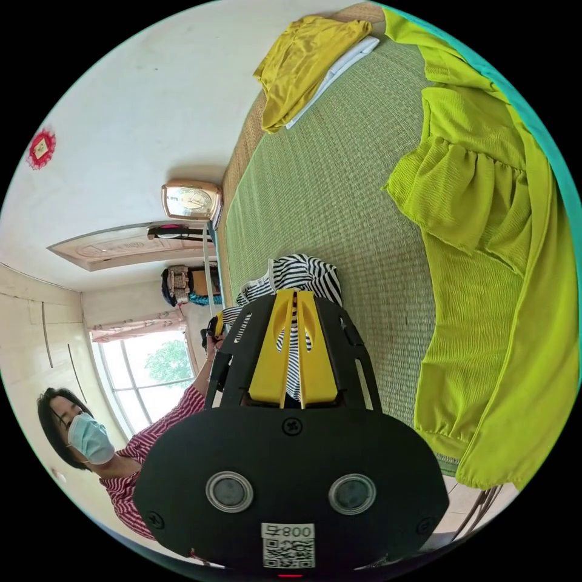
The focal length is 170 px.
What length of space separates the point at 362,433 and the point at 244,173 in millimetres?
659

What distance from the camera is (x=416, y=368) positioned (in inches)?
5.41

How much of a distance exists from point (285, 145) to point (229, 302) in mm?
813

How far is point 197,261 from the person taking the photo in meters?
1.999

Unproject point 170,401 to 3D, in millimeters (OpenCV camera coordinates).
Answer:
(-2302, 1991, 2284)

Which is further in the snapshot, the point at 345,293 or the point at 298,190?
the point at 298,190

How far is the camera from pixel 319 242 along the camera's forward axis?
24.4 centimetres

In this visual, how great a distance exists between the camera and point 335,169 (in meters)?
0.191

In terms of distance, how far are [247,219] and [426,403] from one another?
59.5 cm

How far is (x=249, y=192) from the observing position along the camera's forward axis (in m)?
0.462

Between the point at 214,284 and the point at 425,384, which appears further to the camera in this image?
the point at 214,284

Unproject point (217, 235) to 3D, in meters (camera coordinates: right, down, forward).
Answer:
(-0.501, -0.390, 1.014)

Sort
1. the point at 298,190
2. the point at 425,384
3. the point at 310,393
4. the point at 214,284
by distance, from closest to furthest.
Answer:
the point at 310,393 → the point at 425,384 → the point at 298,190 → the point at 214,284

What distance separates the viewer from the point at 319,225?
0.239 meters

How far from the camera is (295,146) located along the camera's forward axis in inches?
9.87

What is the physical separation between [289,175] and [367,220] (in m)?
0.210

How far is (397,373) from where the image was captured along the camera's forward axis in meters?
0.157

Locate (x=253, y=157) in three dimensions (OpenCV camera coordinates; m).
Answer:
(-0.119, -0.412, 0.403)

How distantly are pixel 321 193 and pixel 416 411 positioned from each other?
296 mm

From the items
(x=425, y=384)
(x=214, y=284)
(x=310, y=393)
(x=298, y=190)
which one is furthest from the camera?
(x=214, y=284)

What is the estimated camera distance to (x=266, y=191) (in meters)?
0.368

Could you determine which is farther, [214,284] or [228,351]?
[214,284]

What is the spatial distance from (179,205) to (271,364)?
112.2cm
